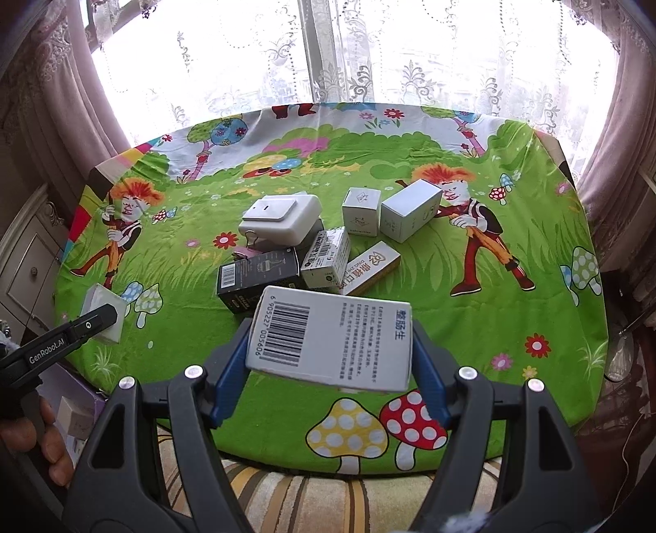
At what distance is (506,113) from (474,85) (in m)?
0.123

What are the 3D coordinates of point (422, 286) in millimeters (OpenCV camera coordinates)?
(94, 33, 249)

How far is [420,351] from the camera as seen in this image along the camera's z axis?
8.8cm

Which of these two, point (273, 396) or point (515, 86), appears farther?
point (515, 86)

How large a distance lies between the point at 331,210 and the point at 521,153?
33.4 cm

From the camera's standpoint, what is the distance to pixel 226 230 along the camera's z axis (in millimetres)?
340

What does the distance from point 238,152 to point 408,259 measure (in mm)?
443

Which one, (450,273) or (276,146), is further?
(276,146)

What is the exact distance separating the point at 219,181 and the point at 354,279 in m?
0.353

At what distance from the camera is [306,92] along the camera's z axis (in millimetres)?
550

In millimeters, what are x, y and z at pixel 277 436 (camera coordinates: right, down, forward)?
(-46, 151, 167)

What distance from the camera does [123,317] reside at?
246 millimetres

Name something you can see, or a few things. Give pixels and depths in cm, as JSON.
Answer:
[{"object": "white barcode box", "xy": [332, 338], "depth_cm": 9.8}]

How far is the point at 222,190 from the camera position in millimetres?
414

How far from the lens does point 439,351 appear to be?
8.5cm

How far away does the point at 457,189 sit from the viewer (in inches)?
13.74

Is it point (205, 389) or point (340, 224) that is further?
point (340, 224)

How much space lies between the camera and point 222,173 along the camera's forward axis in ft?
1.523
